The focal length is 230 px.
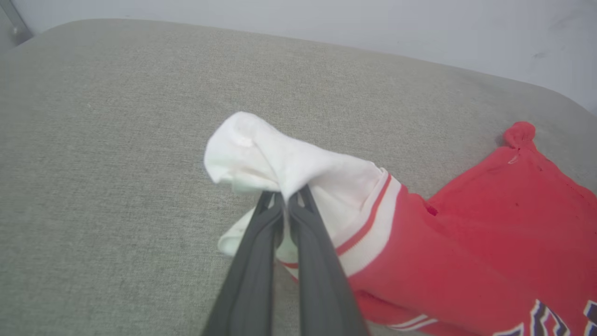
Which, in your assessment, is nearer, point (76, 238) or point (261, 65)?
point (76, 238)

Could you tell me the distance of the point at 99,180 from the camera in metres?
0.173

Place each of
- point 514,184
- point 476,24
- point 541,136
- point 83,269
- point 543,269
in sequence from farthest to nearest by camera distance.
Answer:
point 476,24, point 541,136, point 514,184, point 543,269, point 83,269

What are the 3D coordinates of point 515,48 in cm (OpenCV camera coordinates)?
(61.7, -31.5, 61.2)

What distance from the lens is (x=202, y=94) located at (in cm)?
25.1

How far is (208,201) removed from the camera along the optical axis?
0.177 meters

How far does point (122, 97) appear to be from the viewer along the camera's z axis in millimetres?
233

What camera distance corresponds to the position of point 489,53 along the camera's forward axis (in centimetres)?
62.4

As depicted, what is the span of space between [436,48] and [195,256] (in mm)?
744

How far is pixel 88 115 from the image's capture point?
21.3cm

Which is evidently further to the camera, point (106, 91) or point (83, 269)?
point (106, 91)

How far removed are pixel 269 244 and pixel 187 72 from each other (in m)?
0.277

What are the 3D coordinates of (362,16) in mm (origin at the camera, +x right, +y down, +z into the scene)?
(161, -351, 552)

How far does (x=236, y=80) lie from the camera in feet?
0.913

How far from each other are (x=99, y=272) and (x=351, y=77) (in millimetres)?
336

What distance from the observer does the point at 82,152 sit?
0.610ft

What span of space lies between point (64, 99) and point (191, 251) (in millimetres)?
216

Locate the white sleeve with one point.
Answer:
(280, 158)
